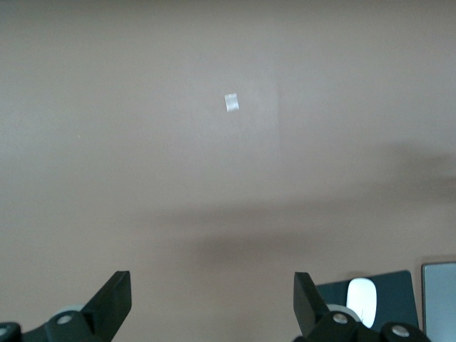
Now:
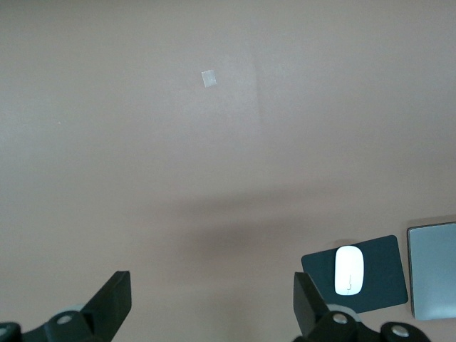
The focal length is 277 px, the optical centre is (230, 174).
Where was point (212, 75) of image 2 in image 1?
[235, 99]
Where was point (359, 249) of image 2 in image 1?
[372, 282]
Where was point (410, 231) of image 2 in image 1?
[425, 267]
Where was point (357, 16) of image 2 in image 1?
[381, 53]
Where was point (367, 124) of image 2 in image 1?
[386, 157]
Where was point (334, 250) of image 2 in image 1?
[346, 282]
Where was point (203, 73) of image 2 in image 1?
[226, 96]
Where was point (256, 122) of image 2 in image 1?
[276, 149]
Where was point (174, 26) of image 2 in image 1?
[201, 50]
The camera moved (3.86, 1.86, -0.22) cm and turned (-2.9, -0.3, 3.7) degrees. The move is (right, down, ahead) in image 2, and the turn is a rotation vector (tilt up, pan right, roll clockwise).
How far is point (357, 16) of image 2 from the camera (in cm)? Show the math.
Match in image 1: (381, 53)
Lens distortion: small
With the camera's turn undone = (381, 53) rotated by (2.9, 0.3, -3.7) degrees = (378, 26)
Shift in x = 378 - 357 = 21 px
Pixels from centre = 378 - 230 = 148 px
Depth = (focal length * move right - pixels from centre * move ahead) / shift = (277 * 3.86 - 148 * (-0.22)) / 21 = (1069.22 - (-32.56)) / 21 = 1101.78 / 21 = 52.5 cm
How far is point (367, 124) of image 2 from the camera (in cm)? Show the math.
Match in image 1: (386, 157)
Lens distortion: small
With the camera's turn undone = (386, 157) rotated by (2.9, 0.3, -3.7) degrees = (387, 133)
Shift in x = 387 - 367 = 20 px
Pixels from centre = 387 - 230 = 157 px
Depth = (focal length * move right - pixels from centre * move ahead) / shift = (277 * 3.86 - 157 * (-0.22)) / 20 = (1069.22 - (-34.54)) / 20 = 1103.76 / 20 = 55.2 cm
